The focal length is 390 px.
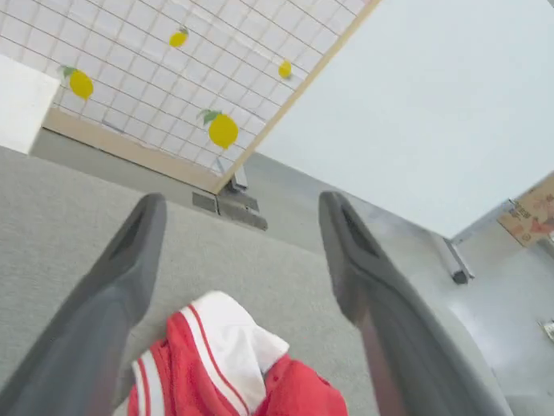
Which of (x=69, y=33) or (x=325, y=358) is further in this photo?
(x=69, y=33)

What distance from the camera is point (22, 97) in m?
0.667

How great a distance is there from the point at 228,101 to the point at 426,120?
0.729 meters

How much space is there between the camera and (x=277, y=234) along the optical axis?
1.156m

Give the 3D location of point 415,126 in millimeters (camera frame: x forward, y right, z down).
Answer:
(1316, 450, -270)

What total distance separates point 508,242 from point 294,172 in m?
1.847

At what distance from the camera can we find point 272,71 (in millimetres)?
849

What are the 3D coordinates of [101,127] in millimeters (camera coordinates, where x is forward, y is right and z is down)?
(863, -411, -191)

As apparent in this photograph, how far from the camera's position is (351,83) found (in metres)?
1.138

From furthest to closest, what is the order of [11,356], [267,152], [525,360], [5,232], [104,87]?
[525,360] > [267,152] > [104,87] > [5,232] > [11,356]

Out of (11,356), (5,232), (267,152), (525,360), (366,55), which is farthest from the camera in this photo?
(525,360)

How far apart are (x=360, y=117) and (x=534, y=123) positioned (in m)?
0.638

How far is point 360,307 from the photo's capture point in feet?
0.271

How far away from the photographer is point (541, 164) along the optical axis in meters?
1.583

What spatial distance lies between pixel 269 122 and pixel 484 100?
769 mm

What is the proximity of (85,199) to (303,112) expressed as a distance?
35.73 inches

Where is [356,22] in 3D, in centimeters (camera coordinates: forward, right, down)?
(80.2, 16.5, -38.7)

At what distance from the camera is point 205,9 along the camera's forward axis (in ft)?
2.345

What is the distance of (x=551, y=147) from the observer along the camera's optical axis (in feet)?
4.989

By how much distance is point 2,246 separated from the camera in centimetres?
28.1

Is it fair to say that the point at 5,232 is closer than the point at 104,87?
Yes

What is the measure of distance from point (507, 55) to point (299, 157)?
672 millimetres
